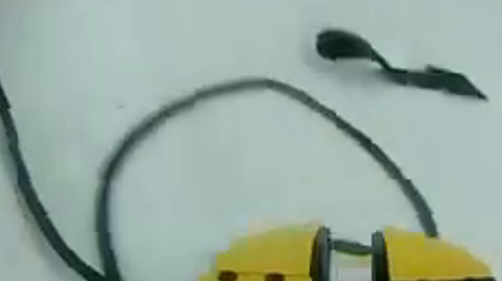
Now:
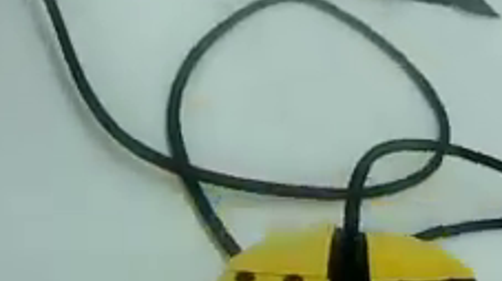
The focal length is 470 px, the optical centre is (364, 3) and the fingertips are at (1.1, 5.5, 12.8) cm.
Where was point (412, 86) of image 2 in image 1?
[387, 178]
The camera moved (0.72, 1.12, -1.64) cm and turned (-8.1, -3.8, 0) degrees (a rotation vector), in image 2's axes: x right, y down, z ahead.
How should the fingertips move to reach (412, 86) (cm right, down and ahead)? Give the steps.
Match in image 1: (387, 178)
Lens distortion: too large to triangulate
Estimated depth ~ 23.1 cm
Right of the camera = (x - centre x) * depth / focal length = (412 - 364) * 23.1 / 470 = 2.4 cm
Down from the camera = (y - centre y) * depth / focal length = (86 - 3) * 23.1 / 470 = 4.1 cm
Offset = (right, down, depth) - fingertips = (2.4, 4.1, 23.1) - (1.1, 5.5, 12.8) = (1.3, -1.4, 10.3) cm
Would closing now pinch that exact spot? no
